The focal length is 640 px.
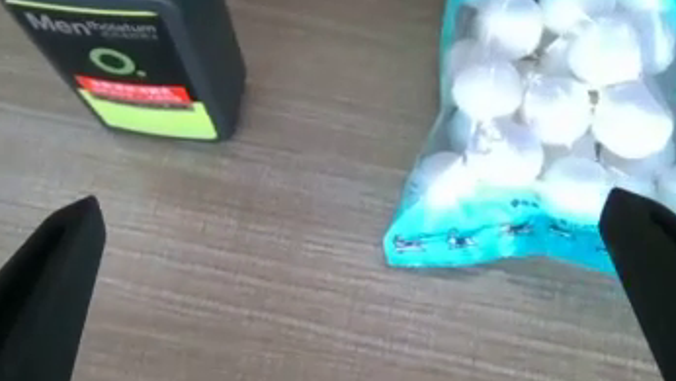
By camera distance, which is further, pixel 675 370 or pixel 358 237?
pixel 358 237

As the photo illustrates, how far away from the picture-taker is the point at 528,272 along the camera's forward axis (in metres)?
0.264

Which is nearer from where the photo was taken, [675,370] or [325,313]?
[675,370]

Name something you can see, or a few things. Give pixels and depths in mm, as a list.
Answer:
- black pump bottle [118,24]: 201 mm

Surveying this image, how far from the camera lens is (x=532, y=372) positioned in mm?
249

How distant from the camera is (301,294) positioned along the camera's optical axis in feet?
0.856

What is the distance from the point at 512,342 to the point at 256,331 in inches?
4.03

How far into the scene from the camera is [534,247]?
0.244 meters

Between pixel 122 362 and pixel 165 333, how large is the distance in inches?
0.82

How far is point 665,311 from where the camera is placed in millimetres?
102

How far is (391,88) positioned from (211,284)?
120mm

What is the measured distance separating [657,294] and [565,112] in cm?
15.0

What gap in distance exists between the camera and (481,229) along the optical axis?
0.809 ft

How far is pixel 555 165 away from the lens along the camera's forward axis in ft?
0.786

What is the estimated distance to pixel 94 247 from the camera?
4.52 inches

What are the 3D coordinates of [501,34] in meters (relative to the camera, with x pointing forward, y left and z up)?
(0.254, -0.062, 0.059)

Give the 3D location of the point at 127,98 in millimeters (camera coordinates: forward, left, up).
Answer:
(249, 82, 36)
